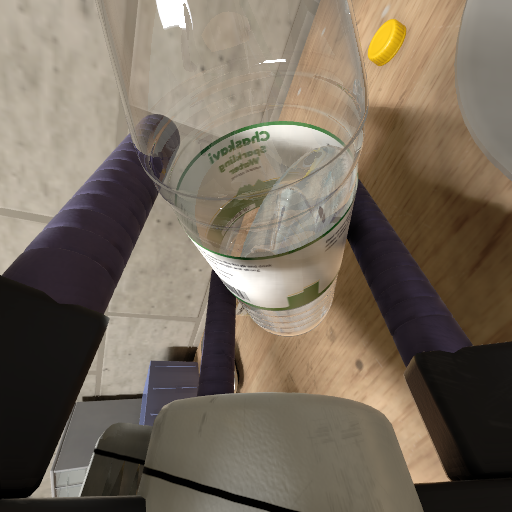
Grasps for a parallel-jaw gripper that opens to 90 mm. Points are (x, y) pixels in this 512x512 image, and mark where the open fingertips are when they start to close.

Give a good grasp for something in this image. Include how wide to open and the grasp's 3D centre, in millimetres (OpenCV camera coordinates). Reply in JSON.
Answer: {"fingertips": [[367, 76], [414, 7]], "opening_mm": 54, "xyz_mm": [122, -193, 226]}

